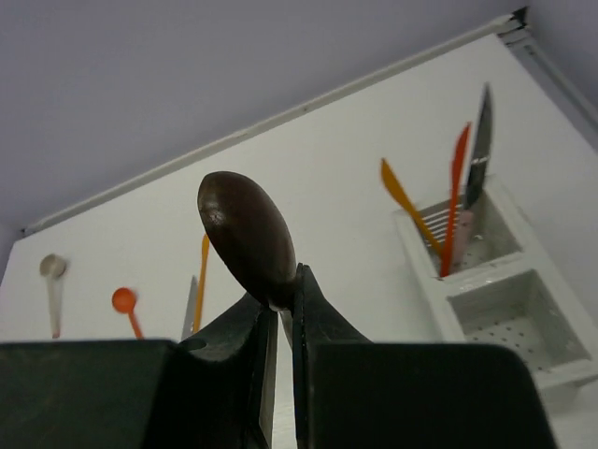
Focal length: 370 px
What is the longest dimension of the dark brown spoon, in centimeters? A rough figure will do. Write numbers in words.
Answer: four centimetres
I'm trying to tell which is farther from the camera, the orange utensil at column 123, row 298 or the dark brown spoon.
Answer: the orange utensil
